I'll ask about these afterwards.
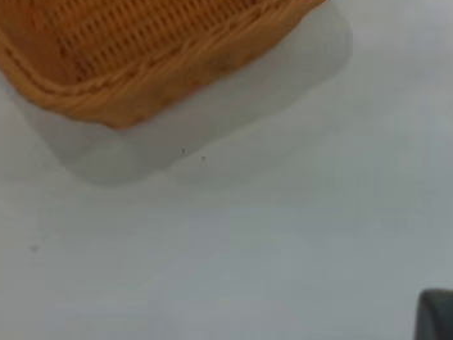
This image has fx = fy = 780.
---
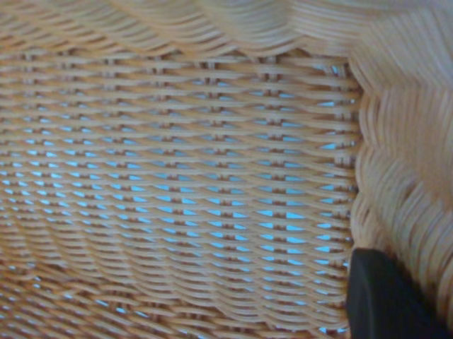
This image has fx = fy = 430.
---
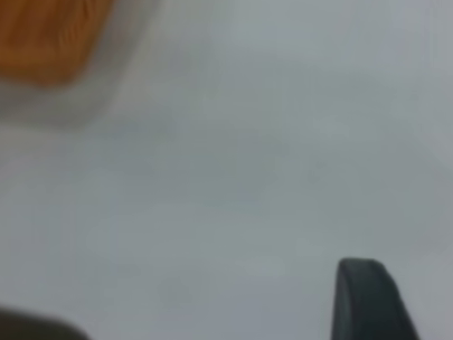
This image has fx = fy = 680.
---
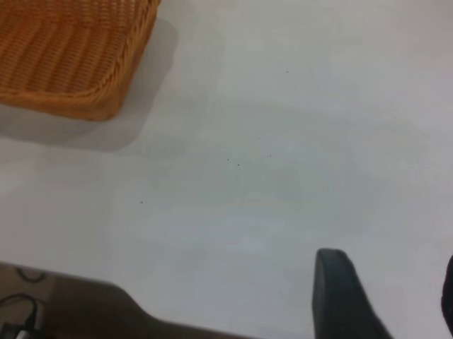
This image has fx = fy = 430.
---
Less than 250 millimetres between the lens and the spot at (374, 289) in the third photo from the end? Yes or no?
yes
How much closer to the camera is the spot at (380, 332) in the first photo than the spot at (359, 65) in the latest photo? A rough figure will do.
101 millimetres
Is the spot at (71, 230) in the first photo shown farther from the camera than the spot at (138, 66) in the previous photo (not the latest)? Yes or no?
no
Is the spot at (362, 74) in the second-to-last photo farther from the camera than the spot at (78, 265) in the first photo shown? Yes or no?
yes
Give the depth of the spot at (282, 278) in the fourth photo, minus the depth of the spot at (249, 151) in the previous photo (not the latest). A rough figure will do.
-78 millimetres
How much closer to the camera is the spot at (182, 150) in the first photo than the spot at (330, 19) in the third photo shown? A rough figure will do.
77 millimetres
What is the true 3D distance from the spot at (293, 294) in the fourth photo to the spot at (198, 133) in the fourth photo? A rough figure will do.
approximately 198 millimetres
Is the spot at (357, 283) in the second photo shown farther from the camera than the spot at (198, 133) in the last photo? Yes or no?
no
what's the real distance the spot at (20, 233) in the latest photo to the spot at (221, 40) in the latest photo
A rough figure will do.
approximately 318 millimetres
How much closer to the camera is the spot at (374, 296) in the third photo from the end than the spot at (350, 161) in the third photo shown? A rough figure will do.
383 millimetres
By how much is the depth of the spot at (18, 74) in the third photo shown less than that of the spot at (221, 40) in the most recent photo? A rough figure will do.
85 millimetres
